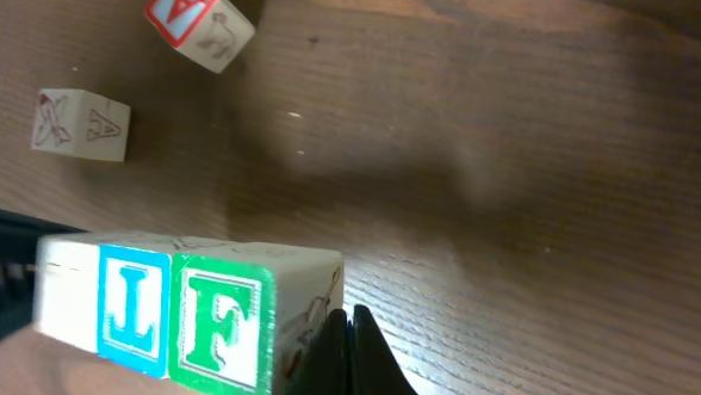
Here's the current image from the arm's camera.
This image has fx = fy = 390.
Of the two, the cream-faced wooden cube seen at <69, 289> and the surface at <254, 55>, which one is farther back?
Answer:
the surface at <254, 55>
depth of the surface at <672, 23>
Report lengths in mm. A rough figure will do.
Answer:
around 136 mm
Measure the surface at <86, 185> to the cream-faced wooden cube seen at <69, 289>, straight line. Report lengths in mm. A rough figure will do.
Answer:
around 128 mm
How far are the surface at <672, 23> and the surface at <179, 82> from each other in mm? A rough figure will do.
Answer:
around 208 mm
